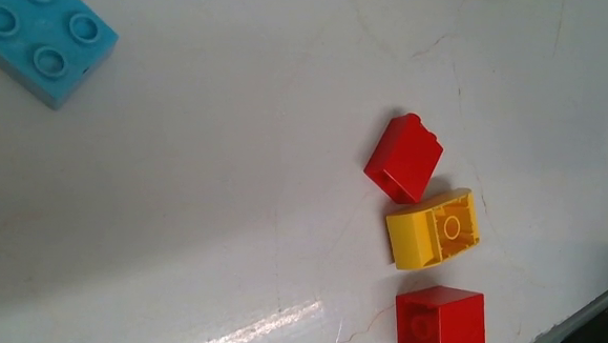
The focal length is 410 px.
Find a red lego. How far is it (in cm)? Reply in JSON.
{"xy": [403, 162], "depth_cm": 21.9}
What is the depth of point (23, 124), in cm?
14.4
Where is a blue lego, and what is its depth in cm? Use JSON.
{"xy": [32, 27], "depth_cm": 12.9}
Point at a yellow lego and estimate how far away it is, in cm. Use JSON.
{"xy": [428, 233], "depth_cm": 22.6}
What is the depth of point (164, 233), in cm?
17.1
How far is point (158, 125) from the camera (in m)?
0.168
